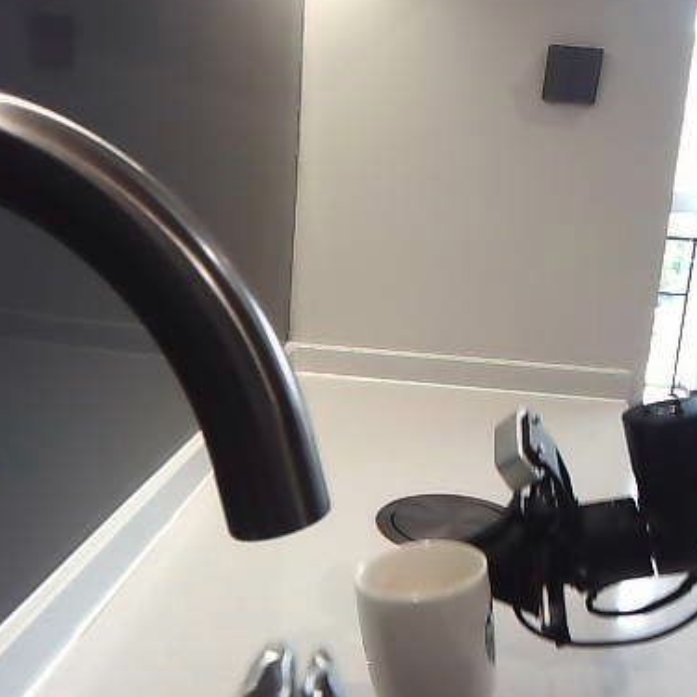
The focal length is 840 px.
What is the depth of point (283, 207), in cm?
129.4
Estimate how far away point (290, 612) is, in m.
0.723
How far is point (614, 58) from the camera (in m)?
1.283
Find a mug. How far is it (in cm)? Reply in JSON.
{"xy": [426, 612], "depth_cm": 50.7}
